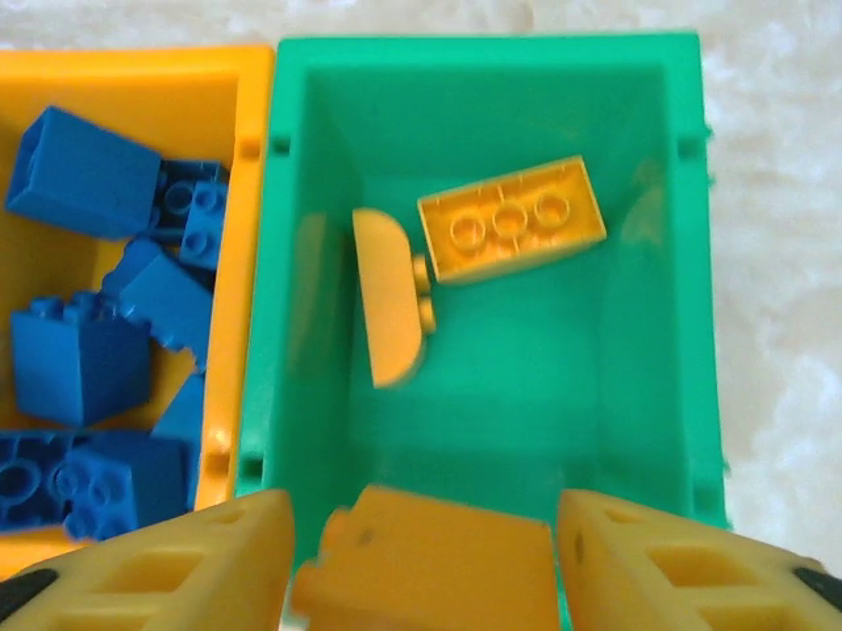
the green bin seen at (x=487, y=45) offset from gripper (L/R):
right: 0.019 m
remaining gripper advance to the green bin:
0.097 m
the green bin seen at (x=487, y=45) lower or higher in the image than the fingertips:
higher
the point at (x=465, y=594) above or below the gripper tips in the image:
below
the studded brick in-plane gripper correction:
right: 0.035 m and up: 0.022 m
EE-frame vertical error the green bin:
up: 0.079 m
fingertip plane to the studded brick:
0.122 m
